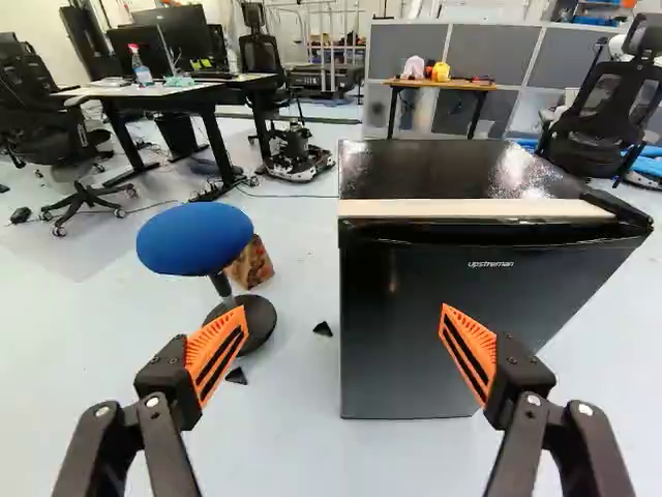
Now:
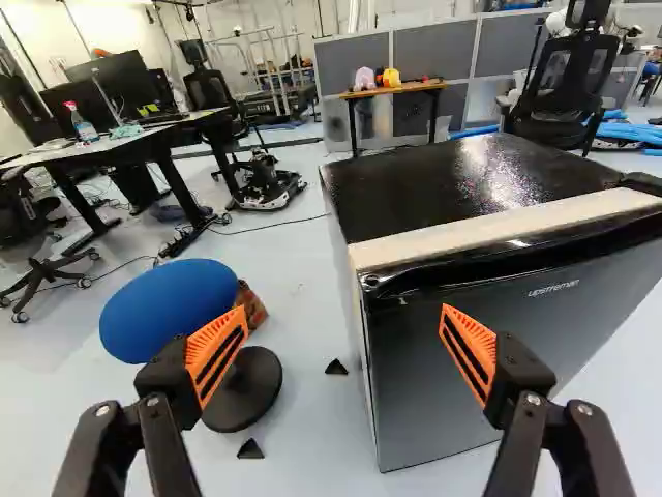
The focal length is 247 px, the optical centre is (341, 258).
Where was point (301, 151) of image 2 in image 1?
[338, 131]
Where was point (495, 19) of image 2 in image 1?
[560, 30]
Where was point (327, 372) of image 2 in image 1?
[314, 330]
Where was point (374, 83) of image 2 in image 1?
[423, 74]
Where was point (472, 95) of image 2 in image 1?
[520, 105]
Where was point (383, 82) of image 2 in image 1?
[431, 74]
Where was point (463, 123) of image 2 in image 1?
[506, 132]
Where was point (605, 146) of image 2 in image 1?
[646, 183]
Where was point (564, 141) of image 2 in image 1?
[595, 167]
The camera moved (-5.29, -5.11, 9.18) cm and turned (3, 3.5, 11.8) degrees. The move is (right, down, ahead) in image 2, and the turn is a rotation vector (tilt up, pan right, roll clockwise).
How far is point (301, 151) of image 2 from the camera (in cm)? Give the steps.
In image 1: (338, 131)
Lens distortion: small
Corrected for the turn = (338, 131) rotated by (-3, -3.5, -11.8) degrees = (299, 151)
Parallax in x = 299 - 301 = -2 px, too small to triangulate
Estimated depth: about 362.2 cm
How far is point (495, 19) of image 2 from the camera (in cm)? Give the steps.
In image 1: (560, 30)
Lens distortion: too large to triangulate
Estimated depth: about 210.8 cm
